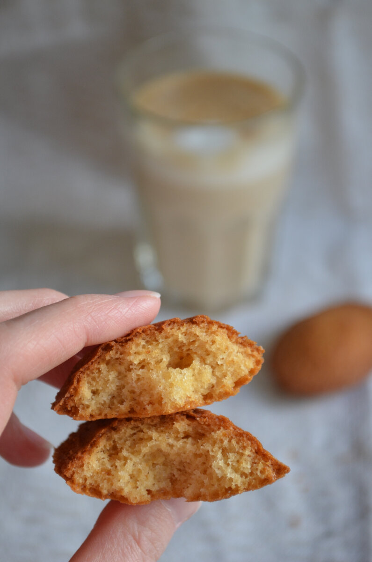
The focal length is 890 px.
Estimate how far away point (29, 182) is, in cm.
50.1
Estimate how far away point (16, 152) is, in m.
0.496
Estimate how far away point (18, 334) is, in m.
0.232
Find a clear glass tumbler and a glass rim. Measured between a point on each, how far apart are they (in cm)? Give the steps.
Clear glass tumbler: pixel (207, 166), depth ≈ 36.8 cm
Glass rim: pixel (216, 31), depth ≈ 41.8 cm
Offset in the image plane ≈ 7.0 cm
Depth offset = 41.8 - 36.8 = 5.0 cm
Distance = √(offset in the image plane² + depth offset²) = √(7.0² + 5.0²) = 8.6 cm
